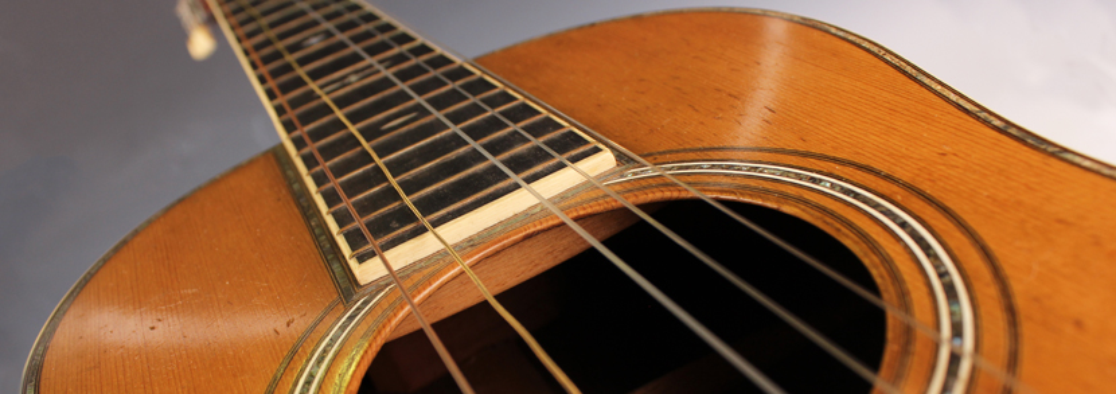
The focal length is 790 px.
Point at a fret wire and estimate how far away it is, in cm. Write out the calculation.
Location: (455, 205)
Edges: (339, 231), (589, 148)
Span in the image = sqrt((589 - 339)^2 + (231 - 148)^2) = 263 px
Actual span ≈ 5.2 cm
Distance from the camera = focal length * actual span / span in the image = 790 * 5.2 / 263 = 15.6 cm
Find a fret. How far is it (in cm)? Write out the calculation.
Location: (448, 190)
Edges: (346, 238), (588, 152)
Span in the image = sqrt((588 - 346)^2 + (238 - 152)^2) = 257 px
Actual span ≈ 5.3 cm
Distance from the camera = focal length * actual span / span in the image = 790 * 5.3 / 257 = 16.3 cm
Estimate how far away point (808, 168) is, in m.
0.147
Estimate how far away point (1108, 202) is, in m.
0.121
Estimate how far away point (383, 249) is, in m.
0.153
